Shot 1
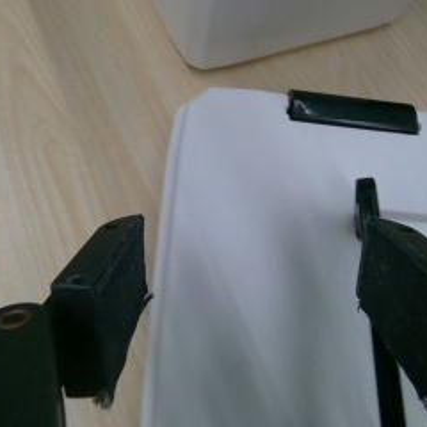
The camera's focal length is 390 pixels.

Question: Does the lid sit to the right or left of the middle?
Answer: right

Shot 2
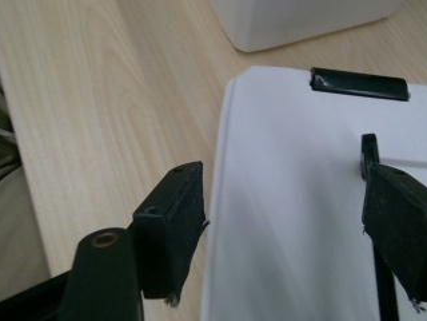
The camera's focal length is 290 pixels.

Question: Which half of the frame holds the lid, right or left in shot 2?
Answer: right

